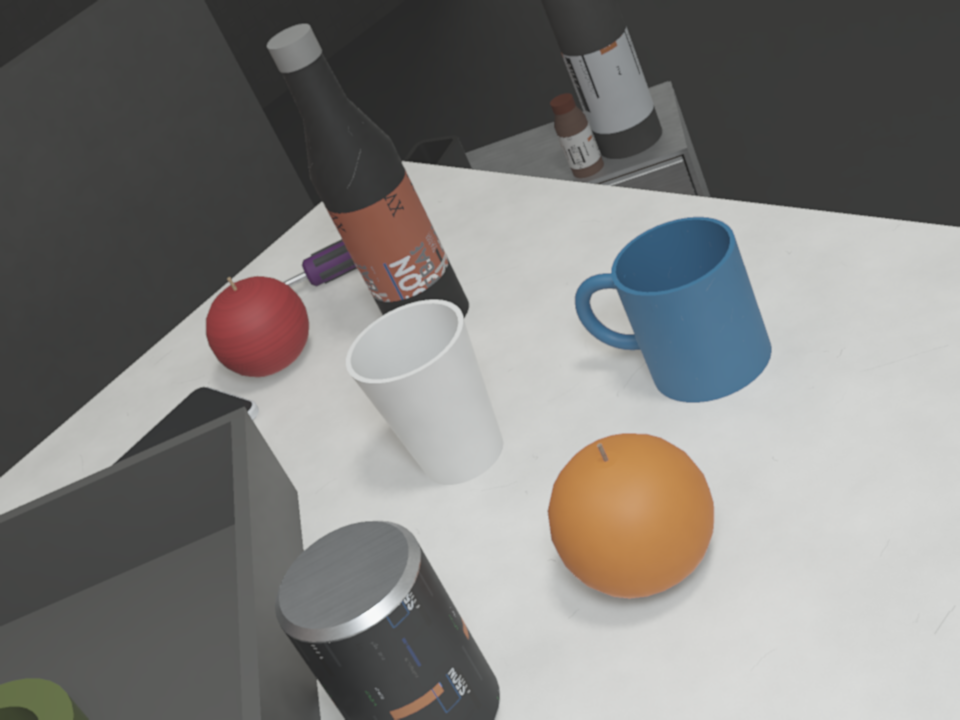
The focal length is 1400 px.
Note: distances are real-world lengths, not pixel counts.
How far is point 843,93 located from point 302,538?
6.515 feet

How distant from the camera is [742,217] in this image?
955 mm

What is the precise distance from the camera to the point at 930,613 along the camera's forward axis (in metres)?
0.64

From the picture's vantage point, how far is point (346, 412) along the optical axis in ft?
3.13

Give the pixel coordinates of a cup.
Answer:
(432, 394)

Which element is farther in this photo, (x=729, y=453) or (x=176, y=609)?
(x=176, y=609)

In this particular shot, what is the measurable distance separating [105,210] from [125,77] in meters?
0.12

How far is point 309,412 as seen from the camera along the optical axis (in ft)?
3.19

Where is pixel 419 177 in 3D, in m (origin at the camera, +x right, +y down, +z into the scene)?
(-0.052, -0.155, 1.191)

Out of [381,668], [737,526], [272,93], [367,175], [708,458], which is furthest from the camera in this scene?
[272,93]

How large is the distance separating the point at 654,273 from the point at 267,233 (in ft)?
2.08

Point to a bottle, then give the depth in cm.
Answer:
(364, 185), 91.1 cm

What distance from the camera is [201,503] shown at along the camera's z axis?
2.902 ft

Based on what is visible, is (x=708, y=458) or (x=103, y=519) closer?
(x=708, y=458)

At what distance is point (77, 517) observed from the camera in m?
0.87

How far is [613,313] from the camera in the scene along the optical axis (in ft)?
3.03

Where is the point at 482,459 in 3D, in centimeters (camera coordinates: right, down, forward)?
(0.2, 6.0, 84.1)

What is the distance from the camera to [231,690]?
0.78m

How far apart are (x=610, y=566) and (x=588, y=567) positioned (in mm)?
12
